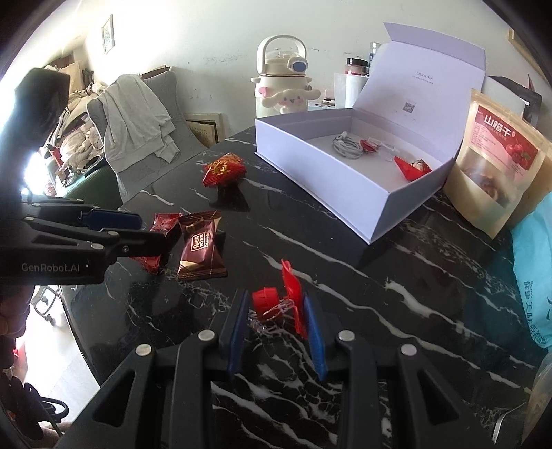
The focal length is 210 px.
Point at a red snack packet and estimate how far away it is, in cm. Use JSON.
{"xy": [227, 169], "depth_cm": 22.3}
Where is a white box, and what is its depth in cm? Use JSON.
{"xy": [368, 192], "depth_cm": 16.3}
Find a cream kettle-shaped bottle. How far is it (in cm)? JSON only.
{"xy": [282, 89], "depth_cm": 28.3}
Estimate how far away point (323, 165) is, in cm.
19.9
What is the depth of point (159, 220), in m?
0.20
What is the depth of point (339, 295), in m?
0.16
